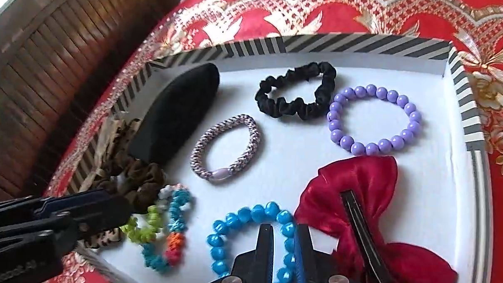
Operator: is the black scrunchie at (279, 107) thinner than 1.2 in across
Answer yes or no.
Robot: No.
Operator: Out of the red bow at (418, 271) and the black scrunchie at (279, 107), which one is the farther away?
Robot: black scrunchie
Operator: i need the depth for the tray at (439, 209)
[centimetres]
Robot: 12.9
